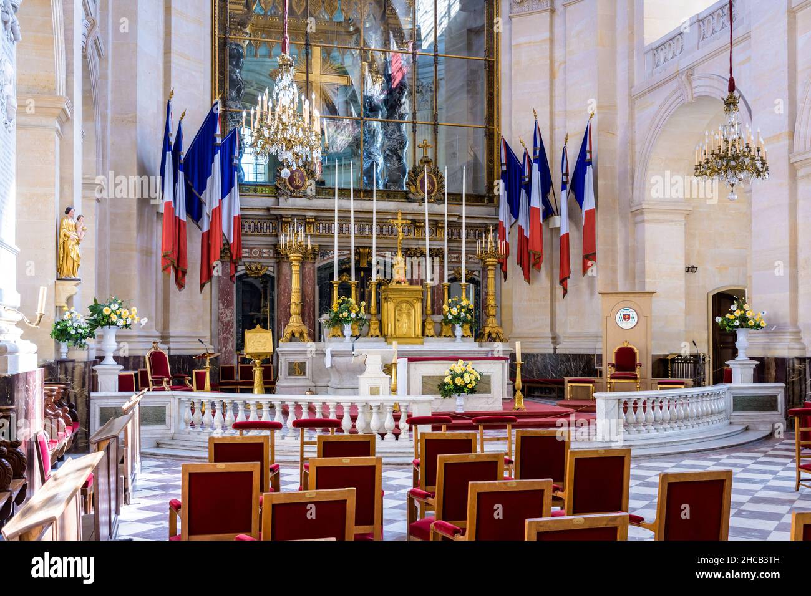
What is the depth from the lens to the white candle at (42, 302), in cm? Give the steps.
Edge pixels: (44, 286), (40, 315)
Actual size parallel to the image plane ≈ 31.4 cm
Apparent size = √((44 − 40)² + (315 − 286)²) = 29 px
Focal length ≈ 750 px
Depth = focal length × actual size / apparent size = 750 × 31.4 / 29 = 812.1 cm
